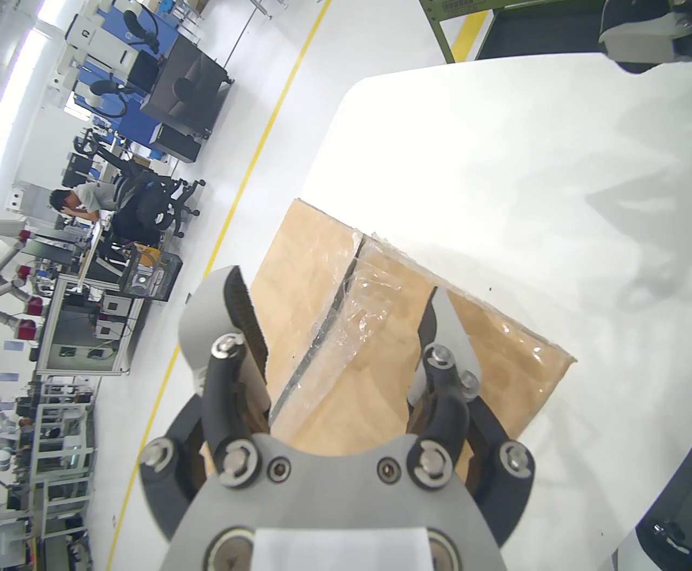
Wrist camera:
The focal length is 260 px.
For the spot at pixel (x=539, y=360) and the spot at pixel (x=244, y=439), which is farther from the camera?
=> the spot at pixel (x=539, y=360)
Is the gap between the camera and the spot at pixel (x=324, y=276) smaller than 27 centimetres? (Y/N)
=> Y
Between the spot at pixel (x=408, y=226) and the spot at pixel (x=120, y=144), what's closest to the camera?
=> the spot at pixel (x=408, y=226)
